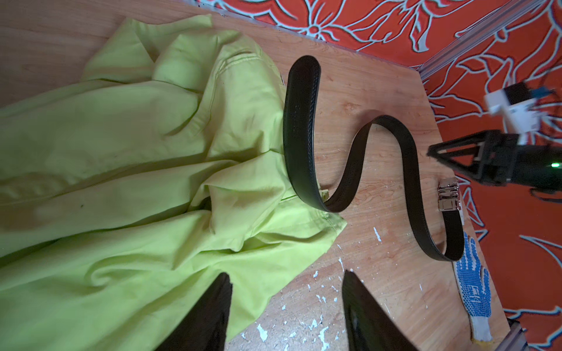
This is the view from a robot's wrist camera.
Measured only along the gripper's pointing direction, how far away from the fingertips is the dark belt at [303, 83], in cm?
about 12.5 cm

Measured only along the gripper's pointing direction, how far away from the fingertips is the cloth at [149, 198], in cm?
about 7.8 cm

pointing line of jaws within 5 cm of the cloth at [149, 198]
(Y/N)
N

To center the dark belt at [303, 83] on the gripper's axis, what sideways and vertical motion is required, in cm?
1.8 cm to the right and 7.4 cm up

